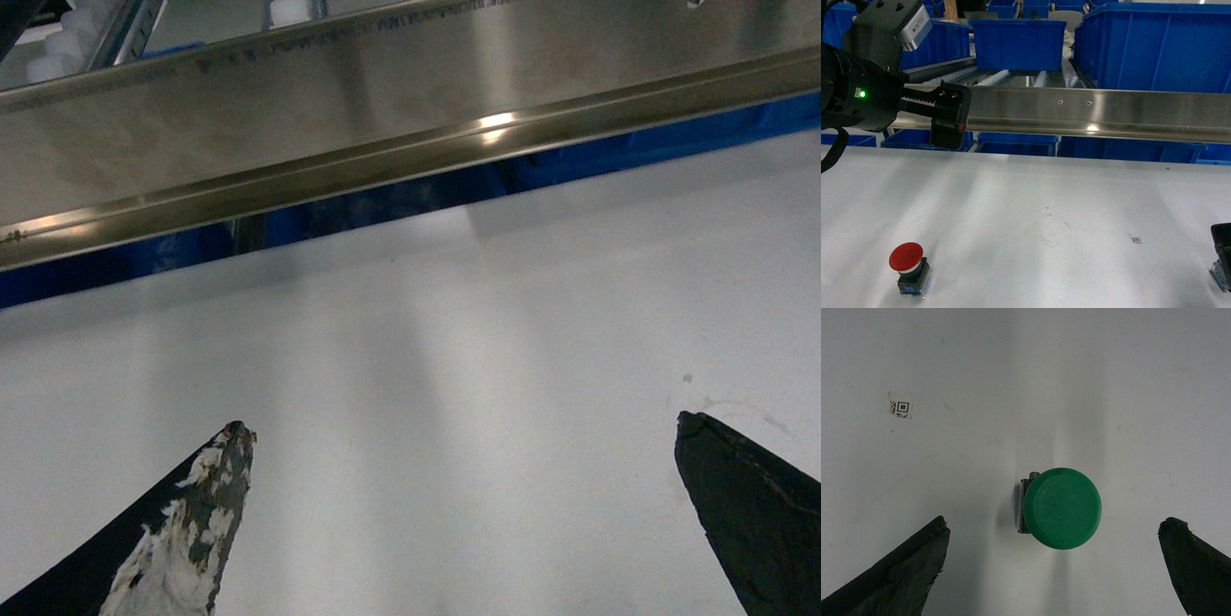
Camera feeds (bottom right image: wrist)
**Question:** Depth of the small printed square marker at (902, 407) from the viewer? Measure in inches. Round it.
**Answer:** 7in

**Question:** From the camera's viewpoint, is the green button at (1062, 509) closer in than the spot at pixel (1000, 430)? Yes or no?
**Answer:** Yes

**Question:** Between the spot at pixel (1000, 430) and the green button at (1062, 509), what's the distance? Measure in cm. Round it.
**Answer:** 10cm

